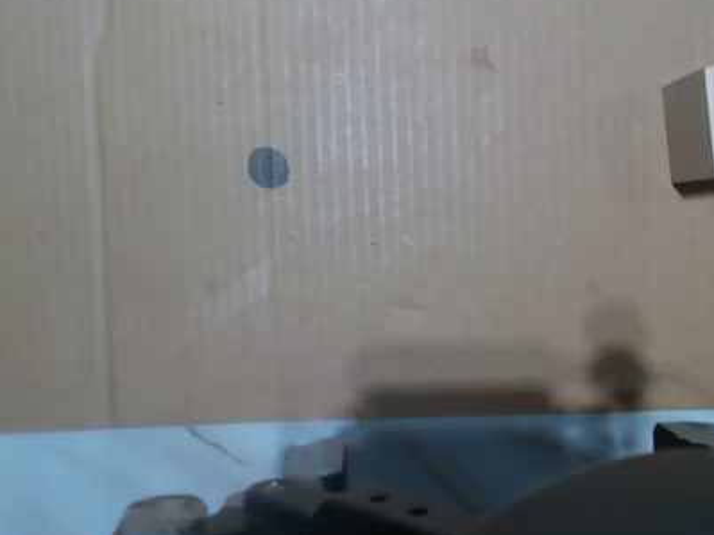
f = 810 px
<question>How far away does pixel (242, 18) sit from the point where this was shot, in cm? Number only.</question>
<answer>41.4</answer>
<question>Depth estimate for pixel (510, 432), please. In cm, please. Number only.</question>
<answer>42.4</answer>
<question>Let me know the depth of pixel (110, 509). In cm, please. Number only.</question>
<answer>41.3</answer>
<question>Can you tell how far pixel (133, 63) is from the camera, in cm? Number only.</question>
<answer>41.0</answer>
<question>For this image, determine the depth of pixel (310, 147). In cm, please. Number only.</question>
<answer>41.7</answer>
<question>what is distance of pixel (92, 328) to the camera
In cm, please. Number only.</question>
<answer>41.1</answer>
